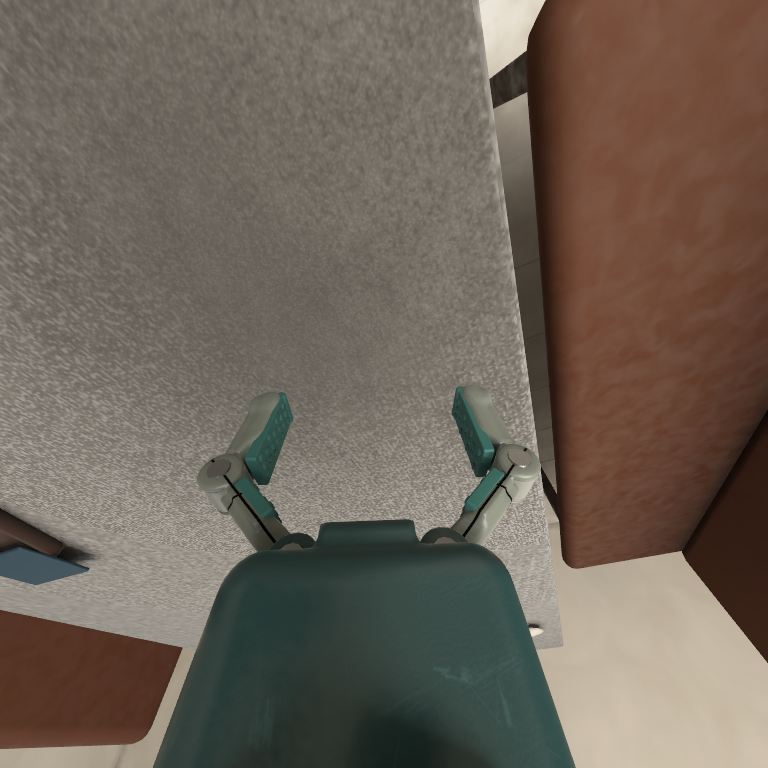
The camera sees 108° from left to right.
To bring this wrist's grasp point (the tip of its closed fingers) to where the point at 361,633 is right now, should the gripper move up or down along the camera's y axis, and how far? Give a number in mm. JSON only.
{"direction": "down", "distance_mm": 32}

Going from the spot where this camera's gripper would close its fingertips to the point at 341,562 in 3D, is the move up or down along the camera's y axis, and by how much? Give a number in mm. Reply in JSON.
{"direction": "down", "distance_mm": 26}

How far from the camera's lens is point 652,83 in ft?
1.038

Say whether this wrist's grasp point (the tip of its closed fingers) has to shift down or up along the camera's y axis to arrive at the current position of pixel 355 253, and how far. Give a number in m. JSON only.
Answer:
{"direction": "up", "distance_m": 0.117}

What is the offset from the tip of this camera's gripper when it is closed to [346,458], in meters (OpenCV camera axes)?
(-0.049, 0.100, 0.280)

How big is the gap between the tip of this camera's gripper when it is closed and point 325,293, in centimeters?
16.7

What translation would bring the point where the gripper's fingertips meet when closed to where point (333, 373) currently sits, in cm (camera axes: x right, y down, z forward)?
(-5.1, -1.9, 18.7)

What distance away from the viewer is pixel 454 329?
0.913ft

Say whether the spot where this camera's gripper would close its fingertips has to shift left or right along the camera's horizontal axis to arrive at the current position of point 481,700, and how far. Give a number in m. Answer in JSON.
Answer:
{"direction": "right", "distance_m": 0.019}

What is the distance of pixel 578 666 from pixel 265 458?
2.443 metres

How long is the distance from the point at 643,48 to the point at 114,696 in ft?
7.928

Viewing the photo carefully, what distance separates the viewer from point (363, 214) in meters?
0.215

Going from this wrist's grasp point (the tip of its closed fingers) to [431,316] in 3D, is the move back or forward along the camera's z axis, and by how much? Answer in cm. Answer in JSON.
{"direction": "forward", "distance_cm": 14.9}

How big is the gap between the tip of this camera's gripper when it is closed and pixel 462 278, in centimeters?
18.0

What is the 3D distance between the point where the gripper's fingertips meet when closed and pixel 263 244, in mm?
186

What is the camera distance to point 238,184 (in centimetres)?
20.1

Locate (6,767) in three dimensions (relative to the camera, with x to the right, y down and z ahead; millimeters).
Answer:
(-2339, 2377, 1713)

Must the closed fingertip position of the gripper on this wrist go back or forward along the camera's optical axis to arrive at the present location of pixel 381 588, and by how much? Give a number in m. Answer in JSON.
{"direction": "back", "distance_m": 0.071}

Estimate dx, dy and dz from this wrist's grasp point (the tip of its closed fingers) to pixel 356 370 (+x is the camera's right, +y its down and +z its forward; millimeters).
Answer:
(-25, -22, 185)

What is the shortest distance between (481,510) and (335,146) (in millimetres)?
236
